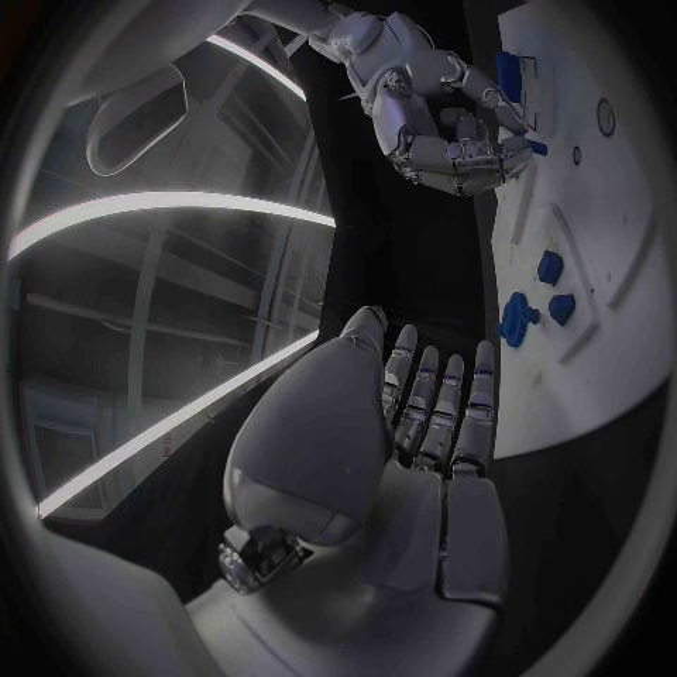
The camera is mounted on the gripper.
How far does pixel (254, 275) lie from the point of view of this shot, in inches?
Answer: 91.1 in
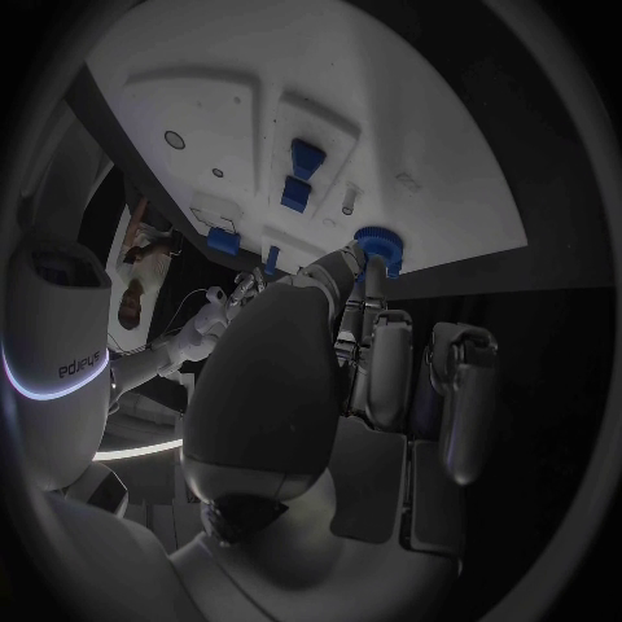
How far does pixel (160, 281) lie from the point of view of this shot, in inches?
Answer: 43.6 in
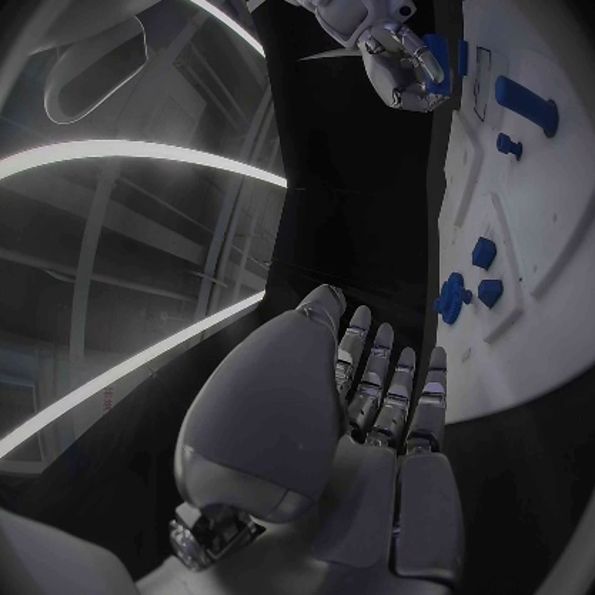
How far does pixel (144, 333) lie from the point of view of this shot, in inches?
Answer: 77.4 in
